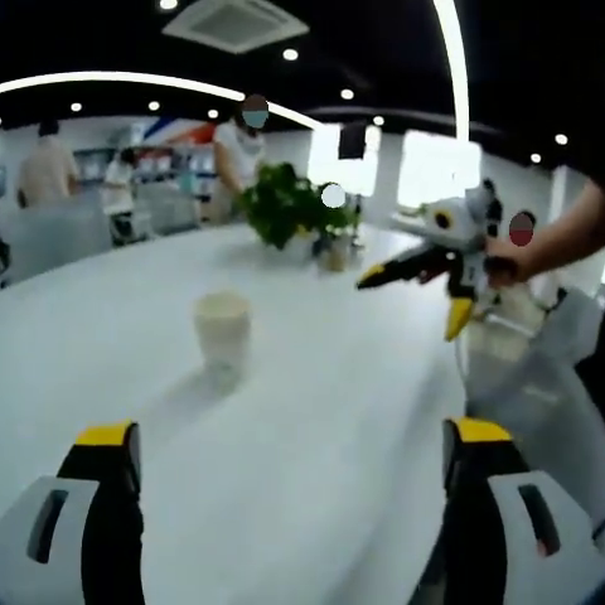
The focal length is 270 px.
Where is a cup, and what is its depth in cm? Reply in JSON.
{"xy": [222, 315], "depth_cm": 32.8}
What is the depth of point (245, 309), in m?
0.326
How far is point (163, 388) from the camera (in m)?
0.329
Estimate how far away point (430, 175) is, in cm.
386.1
